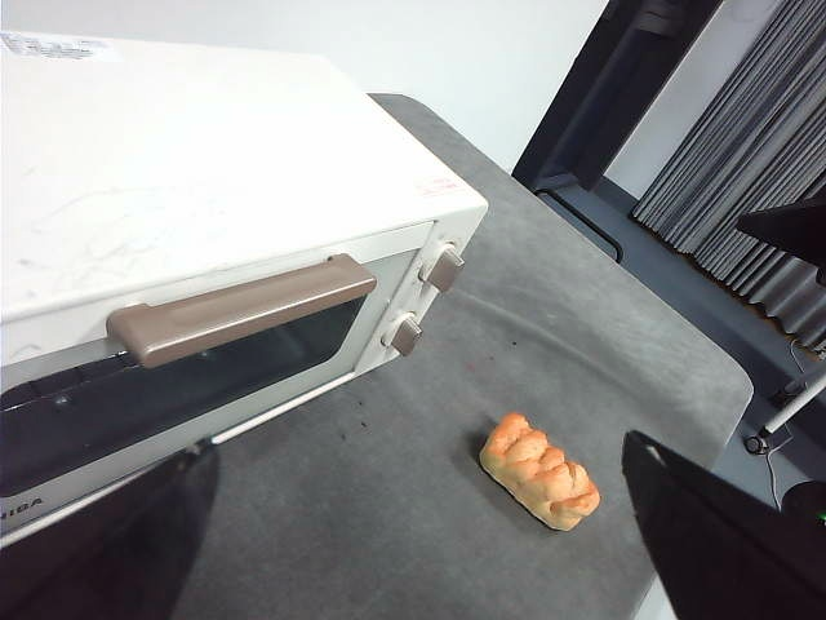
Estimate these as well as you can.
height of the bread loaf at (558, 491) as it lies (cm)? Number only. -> 5.0
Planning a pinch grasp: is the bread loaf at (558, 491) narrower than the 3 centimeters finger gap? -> No.
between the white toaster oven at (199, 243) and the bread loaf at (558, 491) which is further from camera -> bread loaf
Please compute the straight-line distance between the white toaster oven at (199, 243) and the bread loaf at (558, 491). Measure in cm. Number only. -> 34.8
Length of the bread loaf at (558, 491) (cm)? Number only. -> 9.9
